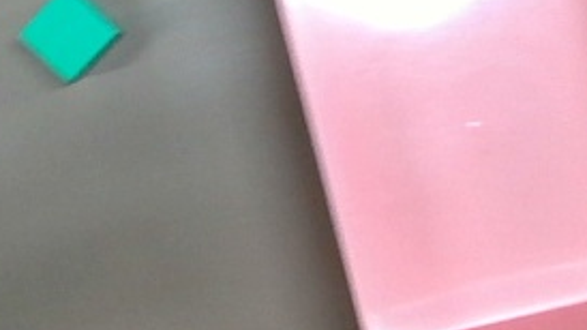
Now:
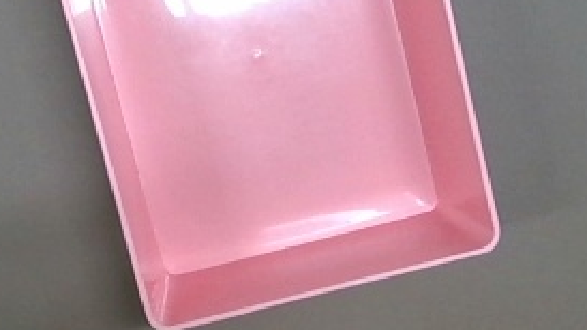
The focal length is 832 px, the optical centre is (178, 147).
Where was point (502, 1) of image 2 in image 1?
out of view
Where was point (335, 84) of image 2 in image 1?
[557, 154]
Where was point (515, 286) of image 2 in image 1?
out of view
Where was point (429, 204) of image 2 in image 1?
out of view
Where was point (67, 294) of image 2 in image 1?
out of view
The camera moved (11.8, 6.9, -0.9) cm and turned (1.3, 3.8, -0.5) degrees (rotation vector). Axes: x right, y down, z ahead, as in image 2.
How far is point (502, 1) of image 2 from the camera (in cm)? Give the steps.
Match in image 1: out of view, so can't triangulate
Depth by eye ≈ 62.6 cm
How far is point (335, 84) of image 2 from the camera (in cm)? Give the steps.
Match in image 1: (557, 154)
Lens distortion: small
Corrected for the turn = (557, 154) rotated by (-1.3, -3.8, 0.5) degrees = (492, 175)
Shift in x = 492 - 335 = 157 px
Pixels from centre = 492 - 178 = 314 px
Depth = (focal length · move right - pixels from centre · move ahead) / shift = (832 · 11.8 - 314 · (-0.9)) / 157 = (9817.6 - (-282.6)) / 157 = 10100.2 / 157 = 64.3 cm
